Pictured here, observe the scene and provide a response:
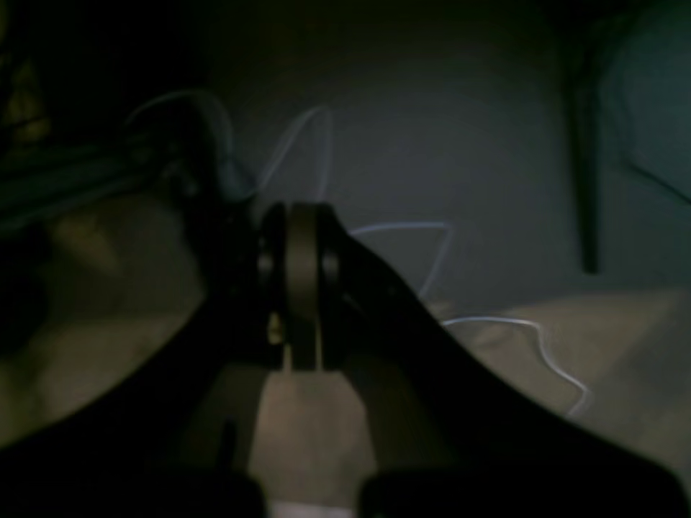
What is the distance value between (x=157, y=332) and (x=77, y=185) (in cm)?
43.6

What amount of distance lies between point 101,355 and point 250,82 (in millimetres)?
610

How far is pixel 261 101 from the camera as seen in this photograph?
1.897ft

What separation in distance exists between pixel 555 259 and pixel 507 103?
0.806 ft

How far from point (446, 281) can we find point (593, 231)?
221 millimetres

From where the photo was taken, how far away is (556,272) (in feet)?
2.117

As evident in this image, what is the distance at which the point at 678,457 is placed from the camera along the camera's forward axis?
0.736 metres

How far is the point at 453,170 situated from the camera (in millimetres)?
603

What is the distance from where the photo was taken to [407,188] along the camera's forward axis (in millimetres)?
613

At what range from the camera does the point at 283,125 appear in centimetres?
58.9

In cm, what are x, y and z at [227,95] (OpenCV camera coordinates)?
(-17.9, -24.6, 57.7)

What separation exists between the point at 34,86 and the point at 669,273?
1017mm

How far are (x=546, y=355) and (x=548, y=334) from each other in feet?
0.134

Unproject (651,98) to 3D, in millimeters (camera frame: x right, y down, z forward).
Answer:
(401, -212, 559)

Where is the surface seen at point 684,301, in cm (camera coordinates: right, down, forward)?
(51.2, 6.5, 64.7)

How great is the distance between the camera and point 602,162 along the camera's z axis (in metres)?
0.588

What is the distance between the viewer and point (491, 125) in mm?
579

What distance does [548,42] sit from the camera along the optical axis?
54.2 centimetres
